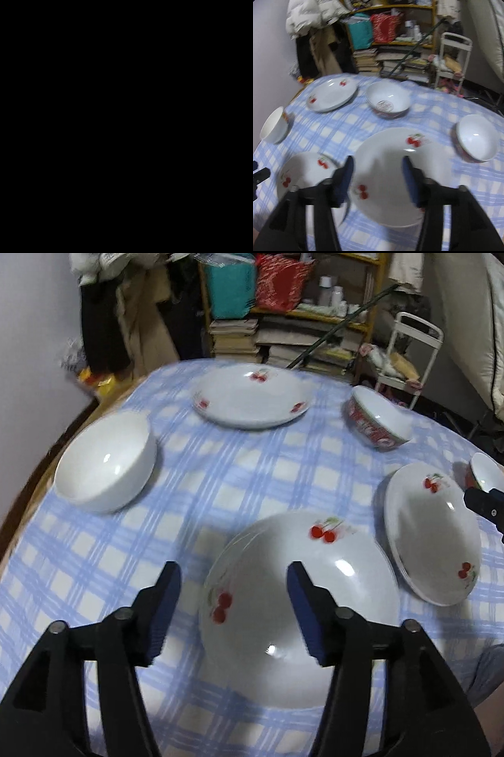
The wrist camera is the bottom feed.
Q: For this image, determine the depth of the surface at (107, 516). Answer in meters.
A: 0.250
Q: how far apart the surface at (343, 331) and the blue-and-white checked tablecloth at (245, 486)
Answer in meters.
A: 0.962
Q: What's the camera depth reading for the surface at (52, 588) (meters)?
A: 0.195
